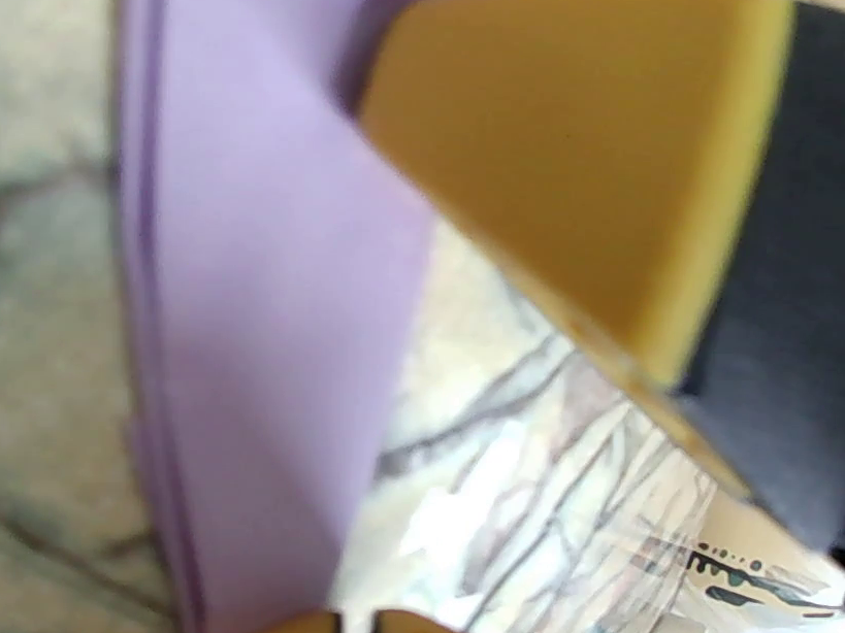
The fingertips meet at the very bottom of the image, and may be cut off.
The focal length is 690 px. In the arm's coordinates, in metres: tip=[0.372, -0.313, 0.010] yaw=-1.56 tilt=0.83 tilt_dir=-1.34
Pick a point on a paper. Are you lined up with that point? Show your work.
Paper: at (256, 252)
Where the gripper would land if it went straight down: (318, 609)
Gap right in the picture ≈ -0.010 m
Gap up in the picture ≈ 0.055 m
Picture right, in the arm's axes = (cos(yaw), sin(yaw)) = (cos(-1.56), sin(-1.56)) = (0.011, -1.000)
Picture up, in the arm's axes = (-sin(yaw), cos(yaw)) = (1.000, 0.011)
Move = gap right * picture right + gap up * picture up = -0.010 * (0.011, -1.000) + 0.055 * (1.000, 0.011) = (0.055, 0.011) m
Target = tip + move = (0.372, -0.313) + (0.055, 0.011) = (0.427, -0.302) m
Length of the move = sqrt(0.055^2 + 0.011^2) = 0.056 m
Lined up (within 0.02 m)? 0.056 >= 0.02, so no
